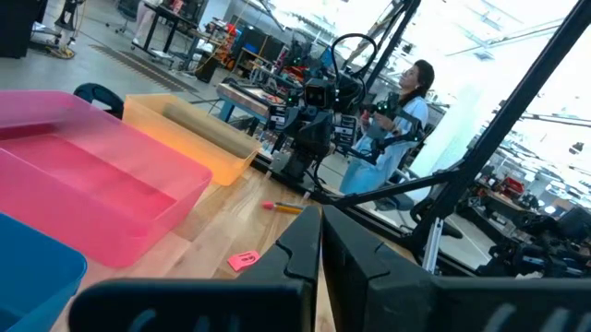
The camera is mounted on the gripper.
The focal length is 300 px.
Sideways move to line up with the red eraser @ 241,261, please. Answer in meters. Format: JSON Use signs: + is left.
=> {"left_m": 0.086}
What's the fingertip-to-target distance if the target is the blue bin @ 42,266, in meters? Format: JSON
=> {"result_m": 0.224}
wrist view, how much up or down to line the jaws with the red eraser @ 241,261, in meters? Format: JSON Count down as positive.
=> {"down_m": 0.196}
